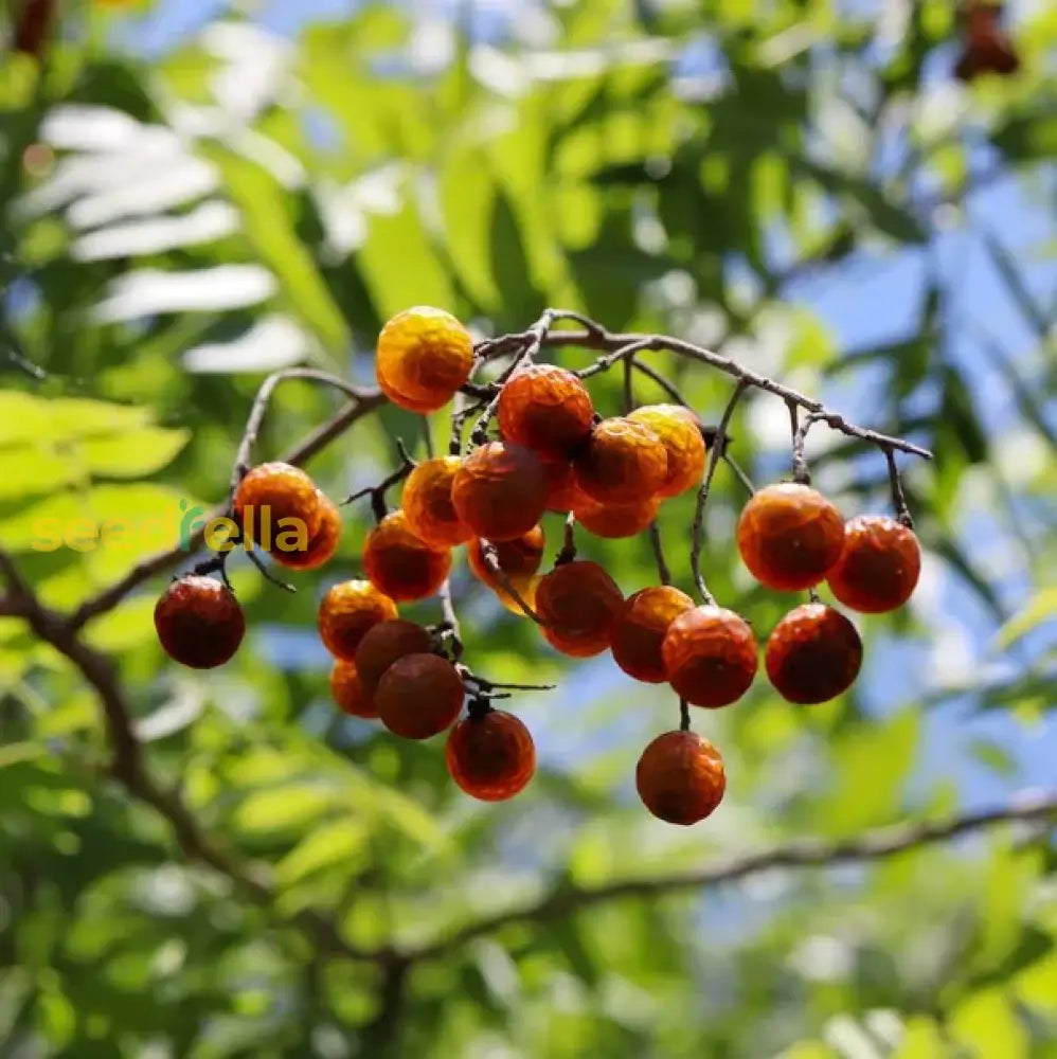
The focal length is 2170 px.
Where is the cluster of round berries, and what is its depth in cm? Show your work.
Location: (563, 594)
Edge pixels: (182, 578), (897, 605)
Size in pixels = sqrt((897 - 182)^2 + (605 - 578)^2) = 716 px
Actual size ≈ 10.8 cm
Distance from the camera = focal length * actual size / size in pixels = 2170 * 10.8 / 716 = 32.7 cm
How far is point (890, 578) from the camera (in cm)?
32.8
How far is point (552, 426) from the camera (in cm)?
31.9
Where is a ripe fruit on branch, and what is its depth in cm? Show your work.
Location: (789, 536)
Edge pixels: (781, 483), (798, 590)
Size in pixels = sqrt((798 - 781)^2 + (590 - 483)^2) = 108 px
Actual size ≈ 1.6 cm
Distance from the camera = focal length * actual size / size in pixels = 2170 * 1.6 / 108 = 32.1 cm
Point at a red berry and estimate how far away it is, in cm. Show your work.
Location: (813, 654)
Edge pixels: (789, 701), (835, 610)
Size in pixels = sqrt((835 - 789)^2 + (701 - 610)^2) = 102 px
Actual size ≈ 1.5 cm
Distance from the camera = focal length * actual size / size in pixels = 2170 * 1.5 / 102 = 31.9 cm
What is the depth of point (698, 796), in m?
0.32
